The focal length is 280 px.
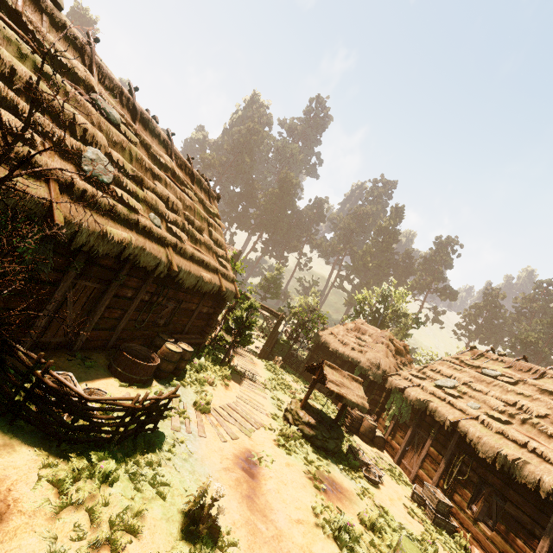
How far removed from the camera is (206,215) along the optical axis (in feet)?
45.3

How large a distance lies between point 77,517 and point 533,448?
42.6 feet

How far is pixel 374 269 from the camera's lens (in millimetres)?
62125

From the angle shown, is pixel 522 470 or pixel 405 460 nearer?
pixel 522 470

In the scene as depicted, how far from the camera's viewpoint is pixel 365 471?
10.7 metres

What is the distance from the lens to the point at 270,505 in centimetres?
638

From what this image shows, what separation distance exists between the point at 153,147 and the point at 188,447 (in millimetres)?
9914

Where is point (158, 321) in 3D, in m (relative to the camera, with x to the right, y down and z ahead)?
(-4.60, 1.77, 10.79)

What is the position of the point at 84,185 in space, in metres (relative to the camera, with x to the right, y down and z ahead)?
(-4.31, -2.05, 6.20)

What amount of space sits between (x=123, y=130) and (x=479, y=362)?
20568mm

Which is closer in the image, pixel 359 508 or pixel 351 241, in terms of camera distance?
pixel 359 508

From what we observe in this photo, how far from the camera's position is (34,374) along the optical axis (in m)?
4.68

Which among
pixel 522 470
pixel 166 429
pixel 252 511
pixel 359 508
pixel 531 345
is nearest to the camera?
pixel 252 511

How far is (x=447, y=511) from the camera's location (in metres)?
10.1

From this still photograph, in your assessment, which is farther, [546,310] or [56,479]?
[546,310]

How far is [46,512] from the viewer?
379 centimetres

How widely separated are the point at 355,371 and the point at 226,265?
12.0m

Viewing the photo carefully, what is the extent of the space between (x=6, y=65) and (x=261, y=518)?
10.3 meters

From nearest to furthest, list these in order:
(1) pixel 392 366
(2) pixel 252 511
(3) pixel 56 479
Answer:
(3) pixel 56 479, (2) pixel 252 511, (1) pixel 392 366

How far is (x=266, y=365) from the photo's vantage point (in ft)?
60.6

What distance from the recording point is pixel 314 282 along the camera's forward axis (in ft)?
222

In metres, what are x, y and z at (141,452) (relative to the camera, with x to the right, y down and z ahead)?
(-2.76, 3.59, 5.64)

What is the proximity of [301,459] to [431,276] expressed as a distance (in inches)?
2271
